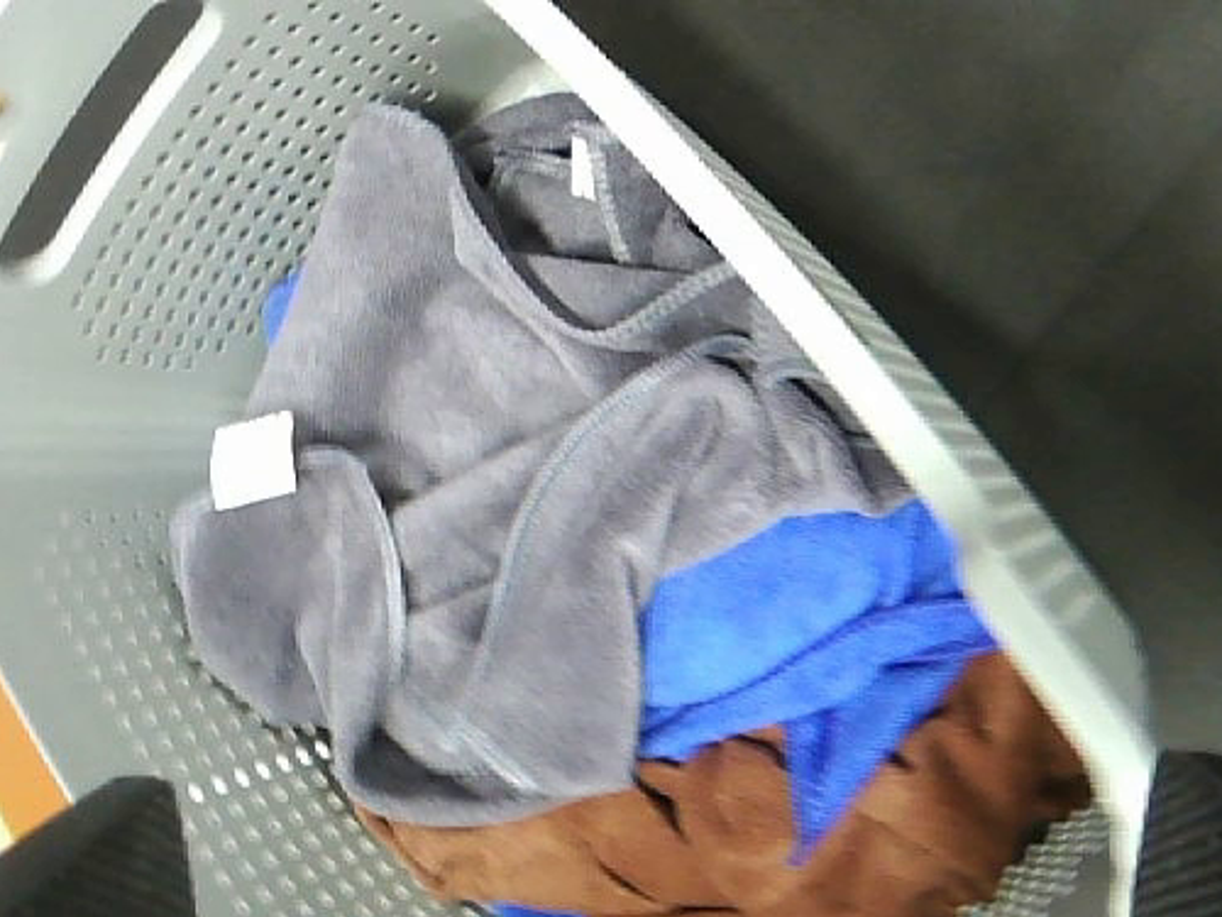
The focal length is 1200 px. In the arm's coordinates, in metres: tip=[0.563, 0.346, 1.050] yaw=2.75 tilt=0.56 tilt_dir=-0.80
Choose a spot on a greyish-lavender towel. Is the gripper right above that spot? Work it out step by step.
Greyish-lavender towel: pixel (543, 404)
Where the gripper would land: (1029, 582)
Gap right in the picture ≈ -0.182 m
Gap up in the picture ≈ 0.030 m
Picture right, in the arm's axes = (cos(yaw), sin(yaw)) = (cos(2.75), sin(2.75)) = (-0.924, 0.382)
Picture up, in the arm's axes = (-sin(yaw), cos(yaw)) = (-0.382, -0.924)
Move = gap right × picture right + gap up × picture up = -0.182 × (-0.924, 0.382) + 0.030 × (-0.382, -0.924) = (0.157, -0.097) m
New position = tip + move = (0.563, 0.346) + (0.157, -0.097) = (0.720, 0.249) m
Distance to move = √(0.157² + (-0.097)²) = 0.185 m
Lined up (within 0.02 m)? 0.185 ≥ 0.02, so no
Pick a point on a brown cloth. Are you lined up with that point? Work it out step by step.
Brown cloth: pixel (673, 866)
Where the gripper would land: (1029, 582)
Gap right in the picture ≈ -0.124 m
Gap up in the picture ≈ -0.122 m
Picture right, in the arm's axes = (cos(yaw), sin(yaw)) = (cos(2.75), sin(2.75)) = (-0.924, 0.382)
Picture up, in the arm's axes = (-sin(yaw), cos(yaw)) = (-0.382, -0.924)
Move = gap right × picture right + gap up × picture up = -0.124 × (-0.924, 0.382) + (-0.122) × (-0.382, -0.924) = (0.161, 0.065) m
New position = tip + move = (0.563, 0.346) + (0.161, 0.065) = (0.724, 0.411) m
Distance to move = √(0.161² + 0.065²) = 0.174 m
Lined up (within 0.02 m)? 0.174 ≥ 0.02, so no
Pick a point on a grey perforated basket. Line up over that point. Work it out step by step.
Grey perforated basket: pixel (64, 385)
Where the gripper would land: (1029, 582)
Gap right in the picture ≈ -0.371 m
Gap up in the picture ≈ 0.032 m
Picture right, in the arm's axes = (cos(yaw), sin(yaw)) = (cos(2.75), sin(2.75)) = (-0.924, 0.382)
Picture up, in the arm's axes = (-sin(yaw), cos(yaw)) = (-0.382, -0.924)
Move = gap right × picture right + gap up × picture up = -0.371 × (-0.924, 0.382) + 0.032 × (-0.382, -0.924) = (0.331, -0.171) m
New position = tip + move = (0.563, 0.346) + (0.331, -0.171) = (0.894, 0.175) m
Distance to move = √(0.331² + (-0.171)²) = 0.373 m
Lined up before moving (within 0.02 m)? 0.373 ≥ 0.02, so no
